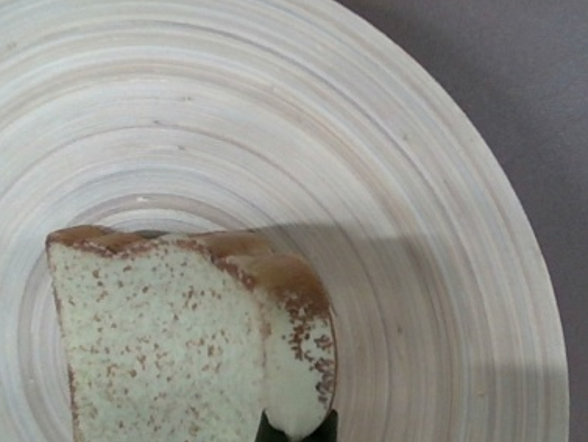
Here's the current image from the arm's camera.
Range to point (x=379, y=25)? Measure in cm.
~22.3 cm.
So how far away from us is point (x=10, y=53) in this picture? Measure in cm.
~22.5 cm.
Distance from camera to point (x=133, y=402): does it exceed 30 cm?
No.
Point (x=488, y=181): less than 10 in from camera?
Yes.
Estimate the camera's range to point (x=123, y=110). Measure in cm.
~22.6 cm.
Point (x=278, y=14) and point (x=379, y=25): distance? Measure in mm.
~49 mm.
